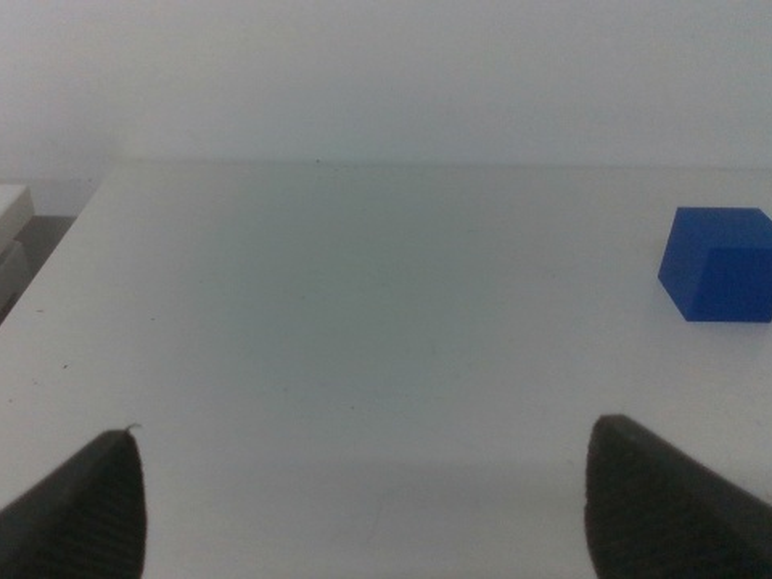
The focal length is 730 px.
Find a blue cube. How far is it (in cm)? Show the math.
Pixel: (729, 258)
Edge pixels: (727, 320), (729, 207)
Size in pixels = √((729 − 727)² + (320 − 207)²) = 113 px
Real size ≈ 6.7 cm
Depth = focal length × real size / size in pixels = 730 × 6.7 / 113 = 43.3 cm
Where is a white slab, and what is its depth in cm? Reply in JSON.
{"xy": [364, 332], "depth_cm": 41.5}
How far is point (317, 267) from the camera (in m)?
0.47
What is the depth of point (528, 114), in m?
0.59
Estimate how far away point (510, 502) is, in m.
0.31
